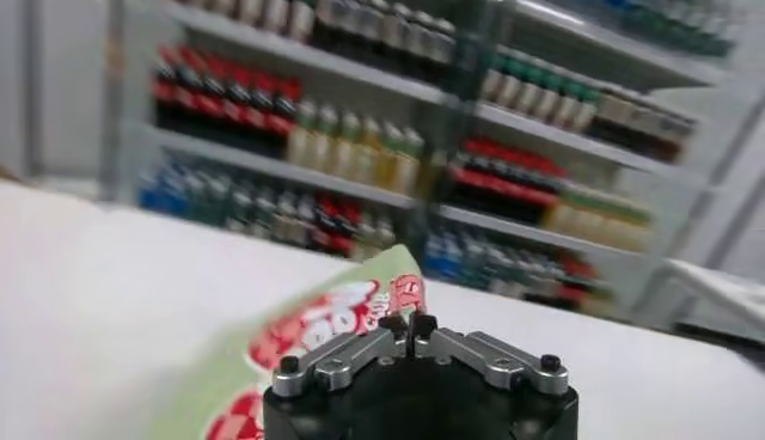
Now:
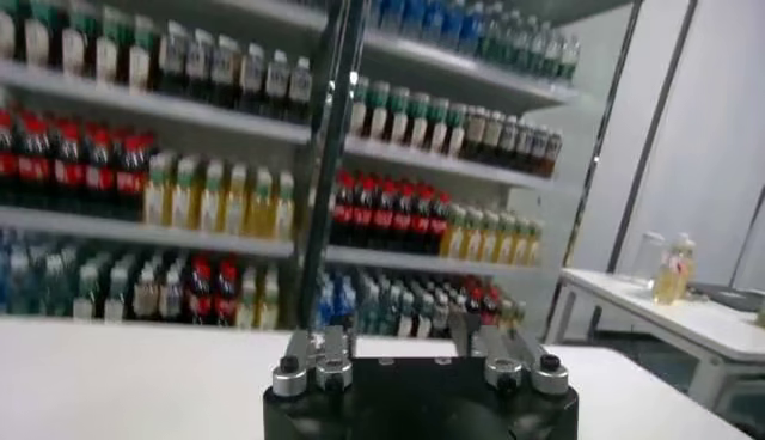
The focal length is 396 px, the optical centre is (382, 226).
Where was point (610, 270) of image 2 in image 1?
[715, 267]
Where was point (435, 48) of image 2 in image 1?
[580, 16]
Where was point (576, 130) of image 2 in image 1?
[718, 117]
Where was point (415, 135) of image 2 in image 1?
[543, 106]
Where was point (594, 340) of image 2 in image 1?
[675, 332]
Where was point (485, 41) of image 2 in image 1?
[639, 10]
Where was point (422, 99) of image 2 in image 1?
[557, 71]
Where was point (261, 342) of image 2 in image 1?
[431, 287]
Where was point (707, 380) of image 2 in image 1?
out of view
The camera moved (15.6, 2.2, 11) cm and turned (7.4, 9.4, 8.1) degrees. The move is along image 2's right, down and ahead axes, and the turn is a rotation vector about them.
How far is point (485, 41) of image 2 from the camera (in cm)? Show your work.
In image 1: (639, 10)
Lens distortion: small
Corrected for the turn = (639, 10) rotated by (-7.4, -9.4, -8.1) degrees = (519, 61)
Disparity in x = 519 - 485 = 34 px
Pixels from centre = 519 - 382 = 137 px
Depth = (focal length × move right - pixels from centre × move ahead) / disparity = (396 × 15.6 - 137 × 11) / 34 = (6177.6 - 1507) / 34 = 4670.6 / 34 = 137.4 cm
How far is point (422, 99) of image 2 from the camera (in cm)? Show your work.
In image 1: (557, 71)
Lens distortion: small
Corrected for the turn = (557, 71) rotated by (-7.4, -9.4, -8.1) degrees = (461, 117)
Disparity in x = 461 - 422 = 39 px
Pixels from centre = 461 - 382 = 79 px
Depth = (focal length × move right - pixels from centre × move ahead) / disparity = (396 × 15.6 - 79 × 11) / 39 = (6177.6 - 869) / 39 = 5308.6 / 39 = 136.1 cm
